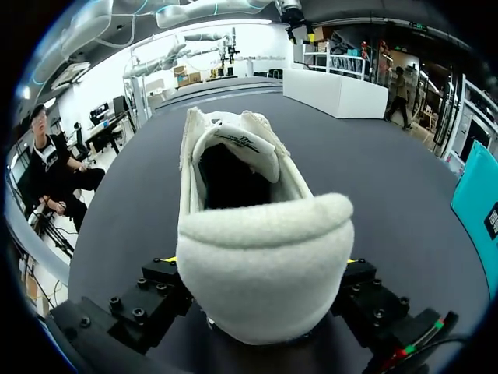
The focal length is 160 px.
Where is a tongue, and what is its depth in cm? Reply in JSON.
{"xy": [251, 148], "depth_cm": 9.7}
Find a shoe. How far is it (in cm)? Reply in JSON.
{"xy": [263, 247], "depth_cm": 4.3}
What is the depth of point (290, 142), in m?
0.307
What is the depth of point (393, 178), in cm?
22.0
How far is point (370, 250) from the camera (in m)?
0.138
